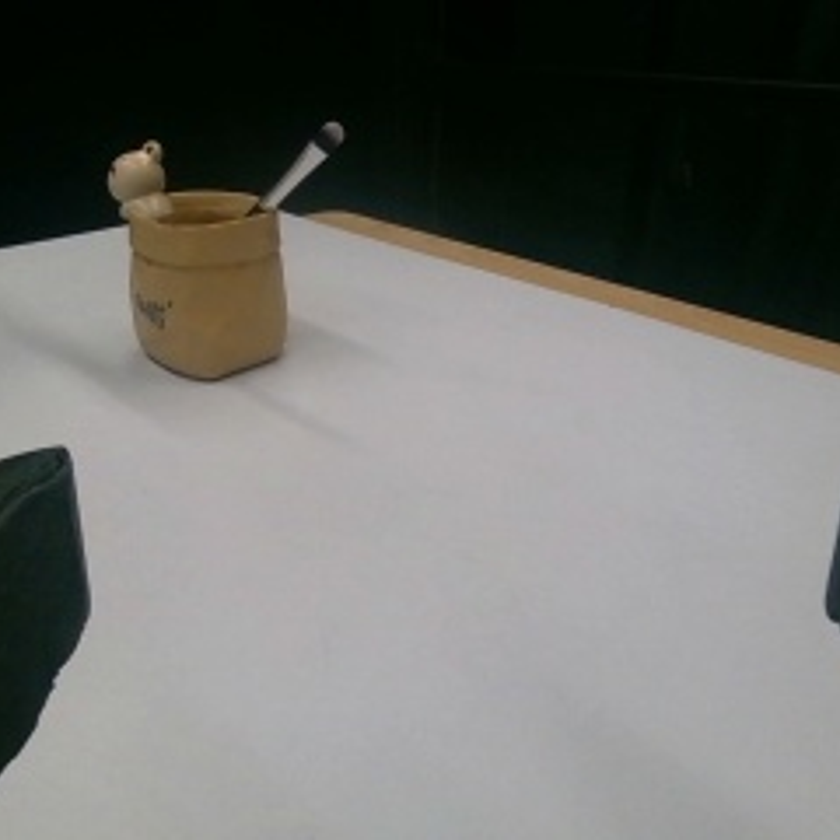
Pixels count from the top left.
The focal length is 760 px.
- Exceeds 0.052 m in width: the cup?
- Yes
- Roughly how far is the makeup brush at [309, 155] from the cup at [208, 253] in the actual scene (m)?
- I get 0.065 m.
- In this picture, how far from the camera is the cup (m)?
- Approximately 0.352 m.
